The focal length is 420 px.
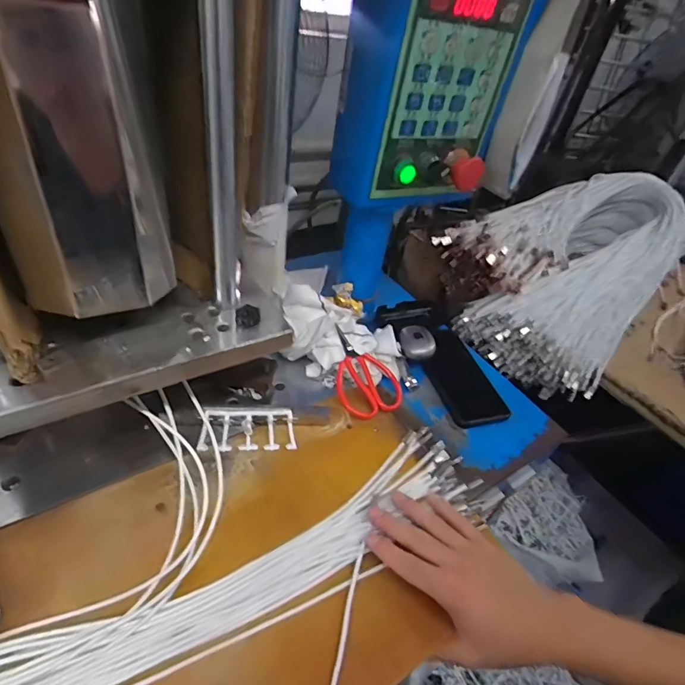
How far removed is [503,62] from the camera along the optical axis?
1.443 feet

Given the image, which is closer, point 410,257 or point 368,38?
point 368,38

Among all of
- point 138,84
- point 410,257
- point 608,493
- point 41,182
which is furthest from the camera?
point 410,257

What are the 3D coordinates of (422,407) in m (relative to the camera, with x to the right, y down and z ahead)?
(0.097, 0.079, 0.516)

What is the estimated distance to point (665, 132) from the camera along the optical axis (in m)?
1.062

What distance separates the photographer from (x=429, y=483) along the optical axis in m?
0.435

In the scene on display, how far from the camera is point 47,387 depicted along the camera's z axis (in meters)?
0.324

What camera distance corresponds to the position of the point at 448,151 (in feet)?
1.639

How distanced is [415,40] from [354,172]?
0.135m

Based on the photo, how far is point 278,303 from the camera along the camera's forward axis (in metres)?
0.547

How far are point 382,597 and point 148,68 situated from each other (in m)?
0.453

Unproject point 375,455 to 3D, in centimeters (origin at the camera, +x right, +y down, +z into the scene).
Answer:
(3.5, 12.0, 45.2)

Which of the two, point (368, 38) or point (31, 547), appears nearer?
point (31, 547)

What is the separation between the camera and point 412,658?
0.345 metres

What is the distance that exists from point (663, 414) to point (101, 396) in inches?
28.32

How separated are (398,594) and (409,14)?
503 millimetres

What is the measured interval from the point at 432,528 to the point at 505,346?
0.383 meters

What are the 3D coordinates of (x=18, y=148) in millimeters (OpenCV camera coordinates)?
(-193, -115, 252)

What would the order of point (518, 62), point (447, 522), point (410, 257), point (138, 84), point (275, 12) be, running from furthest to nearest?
1. point (410, 257)
2. point (518, 62)
3. point (447, 522)
4. point (275, 12)
5. point (138, 84)

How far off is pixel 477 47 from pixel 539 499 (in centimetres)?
74.1

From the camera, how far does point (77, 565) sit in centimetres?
34.1

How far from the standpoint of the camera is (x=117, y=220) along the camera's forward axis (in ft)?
0.988

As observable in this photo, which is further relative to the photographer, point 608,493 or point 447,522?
point 608,493
